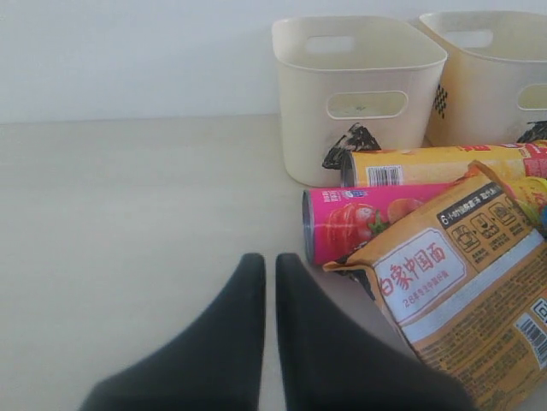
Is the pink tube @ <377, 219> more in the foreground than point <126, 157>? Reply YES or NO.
YES.
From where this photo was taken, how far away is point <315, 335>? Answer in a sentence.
The camera is 0.073 m from point <315, 335>.
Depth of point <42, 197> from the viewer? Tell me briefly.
0.502 m from the camera.
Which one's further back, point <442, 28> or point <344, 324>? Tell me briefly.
Point <442, 28>, by depth.
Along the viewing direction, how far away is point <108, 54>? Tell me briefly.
0.644 m.
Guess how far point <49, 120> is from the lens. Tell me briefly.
Looks like 0.703 m.
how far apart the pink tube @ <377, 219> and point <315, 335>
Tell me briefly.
Estimated: 0.273 m.
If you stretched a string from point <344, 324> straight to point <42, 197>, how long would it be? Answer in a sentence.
That's roughly 0.511 m.
